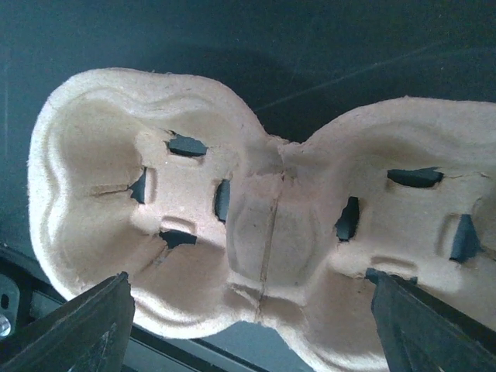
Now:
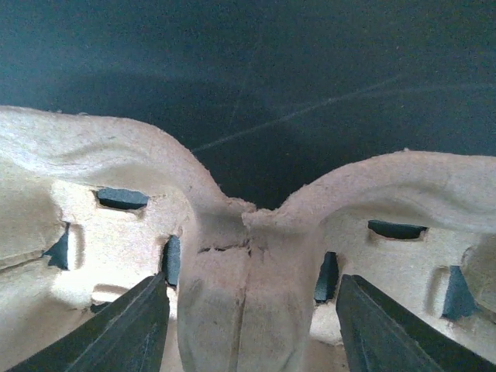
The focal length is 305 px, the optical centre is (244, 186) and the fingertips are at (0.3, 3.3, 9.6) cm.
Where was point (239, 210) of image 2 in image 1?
[276, 144]
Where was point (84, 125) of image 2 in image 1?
[170, 80]
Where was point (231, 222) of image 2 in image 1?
[270, 156]
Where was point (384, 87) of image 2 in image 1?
[425, 52]
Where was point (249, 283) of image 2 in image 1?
[280, 197]
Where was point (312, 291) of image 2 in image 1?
[333, 221]
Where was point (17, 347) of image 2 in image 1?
[109, 253]
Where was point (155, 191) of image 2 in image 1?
[213, 142]
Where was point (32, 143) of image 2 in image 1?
[134, 94]
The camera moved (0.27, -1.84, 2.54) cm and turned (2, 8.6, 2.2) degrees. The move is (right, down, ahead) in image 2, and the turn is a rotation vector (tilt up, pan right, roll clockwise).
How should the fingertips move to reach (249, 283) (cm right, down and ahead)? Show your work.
In image 1: (280, 197)
Lens distortion: small
With the camera's turn undone = (280, 197) rotated by (-2, -8.6, -2.2) degrees = (235, 207)
Disparity in y = 207 - 283 = -76 px
Pixels from centre = 207 - 186 = 21 px
Depth = (focal length × move down - pixels from centre × move ahead) / disparity = (305 × (-1.84) - 21 × 2.54) / (-76) = (-561.2 - 53.34) / (-76) = -614.54 / (-76) = 8.1 cm
Right of the camera = (x - centre x) × depth / focal length = (249 - 244) × 8.1 / 305 = 0.1 cm
Down from the camera = (y - centre y) × depth / focal length = (283 - 186) × 8.1 / 305 = 2.6 cm
From the fingertips = (right, down, depth) - fingertips = (0.1, 2.6, 8.1) - (0.3, 3.3, 9.6) = (-0.2, -0.7, -1.5) cm
Between the fingers? maybe
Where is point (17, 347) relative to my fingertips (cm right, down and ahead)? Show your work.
In image 1: (109, 253)
Lens distortion: small
With the camera's turn undone = (109, 253) rotated by (-2, -8.6, -2.2) degrees = (52, 277)
Disparity in y = 277 - 347 = -70 px
Pixels from centre = 277 - 186 = 91 px
Depth = (focal length × move down - pixels from centre × move ahead) / disparity = (305 × (-1.84) - 91 × 2.54) / (-70) = (-561.2 - 231.14) / (-70) = -792.34 / (-70) = 11.3 cm
Right of the camera ≈ -8.6 cm
Down from the camera ≈ 6.0 cm
From the fingertips = (right, down, depth) - fingertips = (-8.6, 6.0, 11.3) - (0.3, 3.3, 9.6) = (-8.9, 2.7, 1.7) cm
Between the fingers? no
